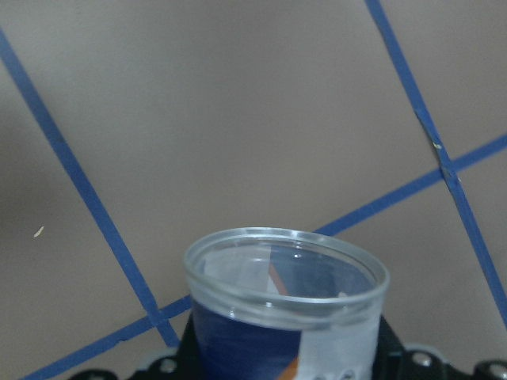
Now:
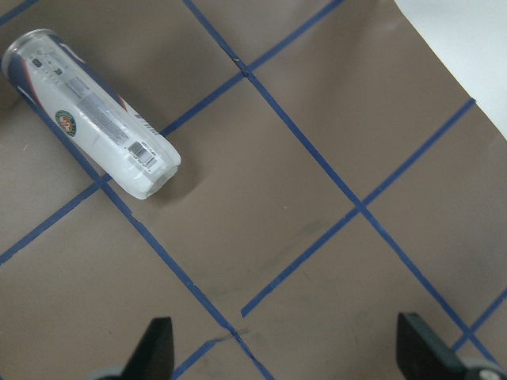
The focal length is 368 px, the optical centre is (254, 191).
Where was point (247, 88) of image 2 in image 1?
[442, 201]
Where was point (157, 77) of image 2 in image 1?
[296, 148]
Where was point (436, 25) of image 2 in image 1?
out of view
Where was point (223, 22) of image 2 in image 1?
[437, 72]
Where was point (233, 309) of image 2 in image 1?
out of view
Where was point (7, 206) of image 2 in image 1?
out of view
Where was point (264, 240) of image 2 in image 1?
out of view
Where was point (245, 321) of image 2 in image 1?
out of view
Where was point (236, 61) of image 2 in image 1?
[438, 149]
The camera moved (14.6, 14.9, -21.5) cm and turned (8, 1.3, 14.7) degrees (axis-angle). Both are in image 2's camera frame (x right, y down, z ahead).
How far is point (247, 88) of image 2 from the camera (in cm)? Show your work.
Match in image 1: (442, 201)
Lens distortion: small
Corrected for the turn = (442, 201) rotated by (-8, -1.3, -14.7) degrees = (435, 205)
Disparity in x = 435 - 247 = 188 px
Pixels from centre = 435 - 254 = 181 px
Depth = (focal length × move right - pixels from centre × move ahead) / disparity = (368 × 14.6 - 181 × (-21.5)) / 188 = (5372.8 - (-3891.5)) / 188 = 9264.3 / 188 = 49.3 cm
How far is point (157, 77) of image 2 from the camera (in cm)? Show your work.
Match in image 1: (296, 148)
Lens distortion: small
Corrected for the turn = (296, 148) rotated by (-8, -1.3, -14.7) degrees = (282, 191)
Disparity in x = 282 - 157 = 125 px
Pixels from centre = 282 - 254 = 28 px
Depth = (focal length × move right - pixels from centre × move ahead) / disparity = (368 × 14.6 - 28 × (-21.5)) / 125 = (5372.8 - (-602)) / 125 = 5974.8 / 125 = 47.8 cm
